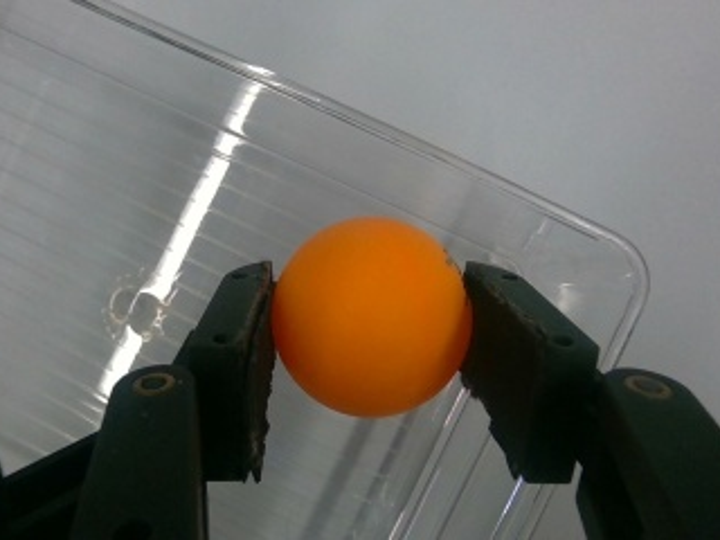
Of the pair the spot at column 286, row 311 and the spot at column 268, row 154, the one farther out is the spot at column 268, row 154.
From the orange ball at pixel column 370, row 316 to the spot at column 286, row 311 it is 15mm.
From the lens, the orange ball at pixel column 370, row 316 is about 77mm away.
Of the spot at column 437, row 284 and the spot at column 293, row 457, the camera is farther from the spot at column 293, row 457.
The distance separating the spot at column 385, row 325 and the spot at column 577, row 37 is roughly 164mm.
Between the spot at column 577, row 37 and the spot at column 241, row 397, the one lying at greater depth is the spot at column 577, row 37.
